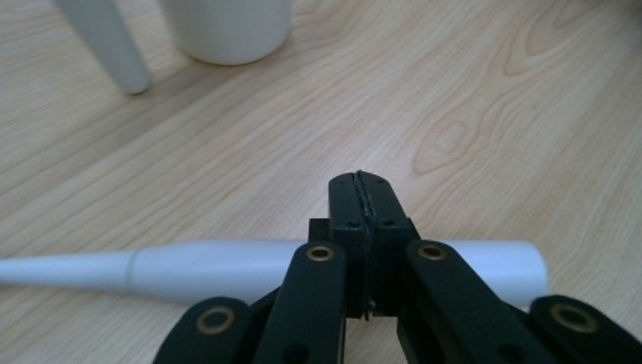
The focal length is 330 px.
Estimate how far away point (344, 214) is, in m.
0.08
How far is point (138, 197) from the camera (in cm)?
14.4
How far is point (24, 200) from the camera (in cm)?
13.9
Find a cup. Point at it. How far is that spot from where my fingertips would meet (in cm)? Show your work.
Where the fingertips would meet: at (349, 204), depth ≈ 11.4 cm
Cup: at (227, 32), depth ≈ 16.2 cm
Forward = object depth - fingertip depth = 16.2 - 11.4 = 4.8 cm
Right of the fingertips ≈ -5.6 cm
Down from the fingertips ≈ -8.1 cm
Total distance = sqrt(forward^2 + right^2 + down^2) = sqrt(4.8^2 + (-5.6)^2 + (-8.1)^2) = 11.0 cm
